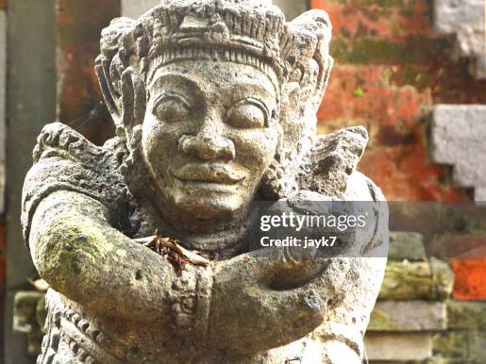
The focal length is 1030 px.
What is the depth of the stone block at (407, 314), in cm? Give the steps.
Endpoints: (371, 316), (447, 316)
Actual size ≈ 30.3 cm
Size in the image = 447 - 371 = 76 px
Depth = focal length * actual size / size in the image = 1030 * 30.3 / 76 = 410.6 cm
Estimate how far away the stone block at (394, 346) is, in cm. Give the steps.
Endpoints: (365, 346), (432, 347)
Actual size ≈ 27.0 cm
Size in the image = sqrt((432 - 365)^2 + (347 - 346)^2) = 67 px
Depth = focal length * actual size / size in the image = 1030 * 27.0 / 67 = 415.1 cm
